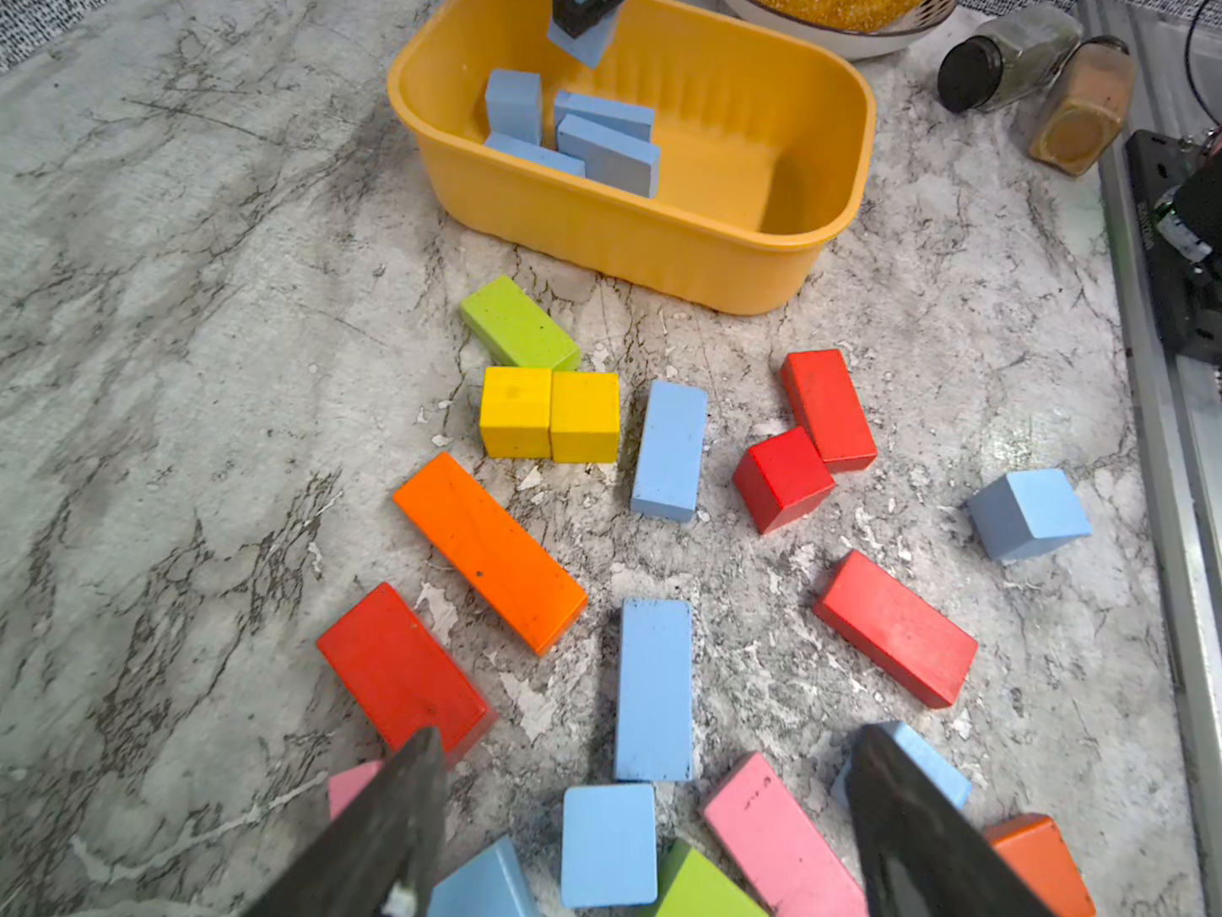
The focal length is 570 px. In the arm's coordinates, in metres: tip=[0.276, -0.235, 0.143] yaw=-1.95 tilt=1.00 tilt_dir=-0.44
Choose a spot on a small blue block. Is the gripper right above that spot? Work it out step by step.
Small blue block: pixel (606, 846)
Spot straight below the gripper: (605, 766)
Error right in the picture ~ 0.000 m
Error up in the picture ~ -0.021 m
Picture right, in the arm's axes = (cos(yaw), sin(yaw)) = (cos(-1.95), sin(-1.95)) = (-0.370, -0.929)
Picture up, in the arm's axes = (-sin(yaw), cos(yaw)) = (0.929, -0.370)
Move = error right * picture right + error up * picture up = 0.000 * (-0.370, -0.929) + (-0.021) * (0.929, -0.370) = (-0.020, 0.008) m
New position = tip + move = (0.276, -0.235) + (-0.020, 0.008) = (0.256, -0.227) m
Distance to move = sqrt((-0.020)**2 + 0.008**2) = 0.022 m
Lined up (within 0.02 m)? 0.022 >= 0.02, so no
